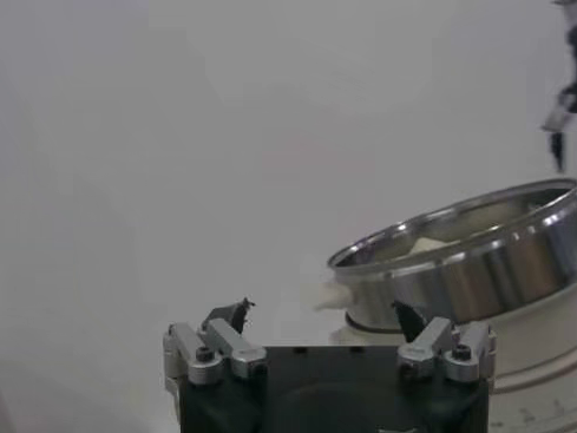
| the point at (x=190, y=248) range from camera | 74 centimeters. |
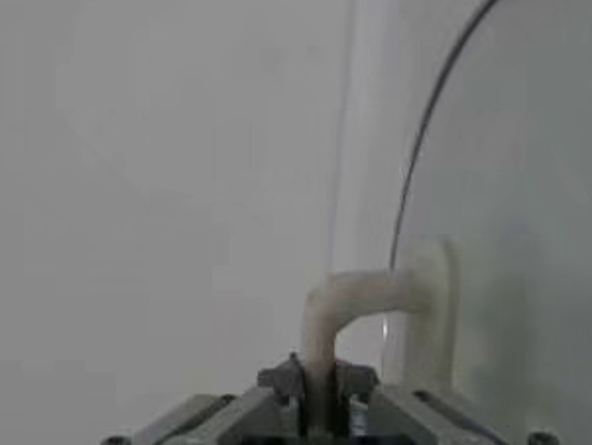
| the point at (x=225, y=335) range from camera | 57 centimeters. |
